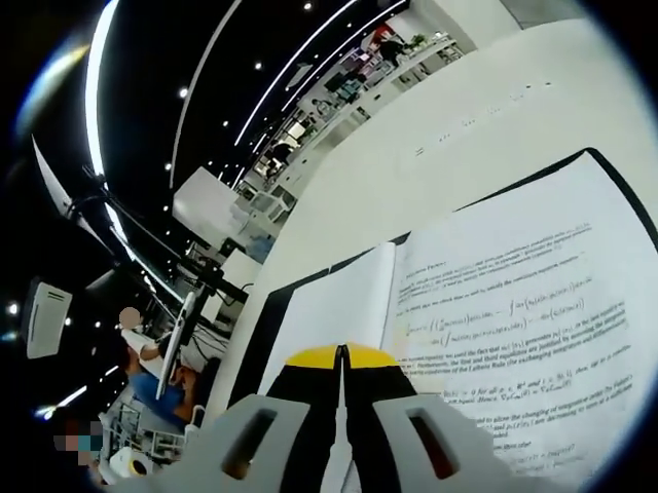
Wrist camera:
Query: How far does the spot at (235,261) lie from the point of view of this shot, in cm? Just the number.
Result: 183.4
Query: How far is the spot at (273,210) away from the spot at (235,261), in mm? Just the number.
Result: 1423
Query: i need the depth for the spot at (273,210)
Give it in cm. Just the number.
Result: 307.1
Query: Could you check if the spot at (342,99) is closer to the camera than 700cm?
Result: Yes.
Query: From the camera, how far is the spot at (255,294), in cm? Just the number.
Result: 48.1
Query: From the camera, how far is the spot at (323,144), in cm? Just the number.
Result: 244.2
